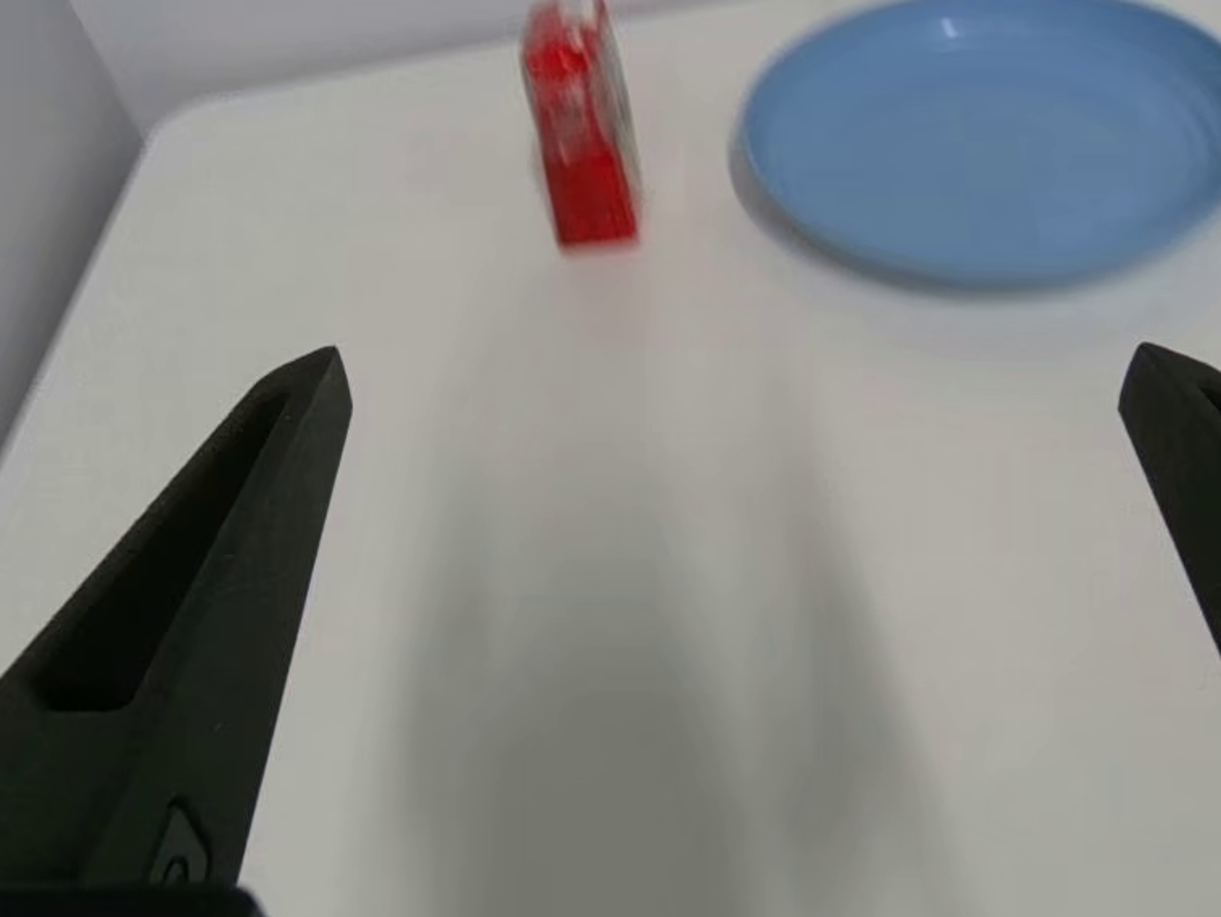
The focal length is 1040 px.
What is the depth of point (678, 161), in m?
0.452
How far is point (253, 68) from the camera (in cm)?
58.4
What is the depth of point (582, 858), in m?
0.258
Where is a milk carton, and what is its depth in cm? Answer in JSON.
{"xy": [583, 123], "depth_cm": 38.3}
